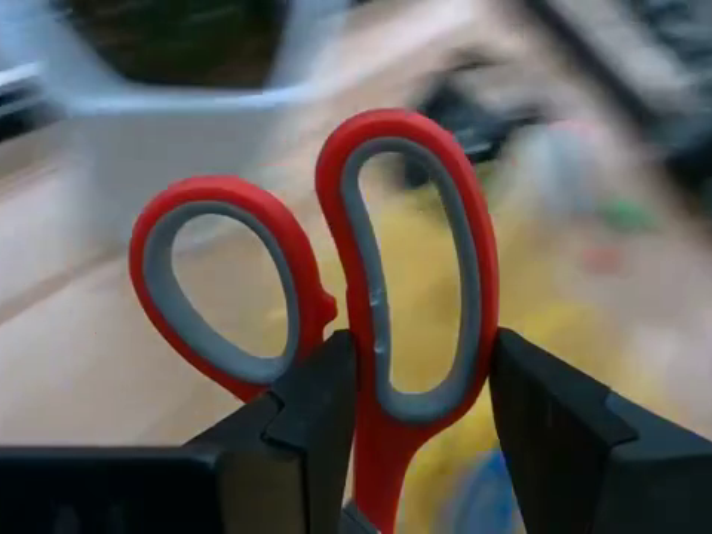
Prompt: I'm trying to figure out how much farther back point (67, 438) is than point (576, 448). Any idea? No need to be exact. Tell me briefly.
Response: Something like 0.19 m.

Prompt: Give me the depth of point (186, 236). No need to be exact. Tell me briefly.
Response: Roughly 0.31 m.

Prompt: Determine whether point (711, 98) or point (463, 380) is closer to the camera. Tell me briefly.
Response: Point (463, 380), by the look of it.

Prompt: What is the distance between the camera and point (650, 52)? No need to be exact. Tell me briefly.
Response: Roughly 0.60 m from the viewpoint.

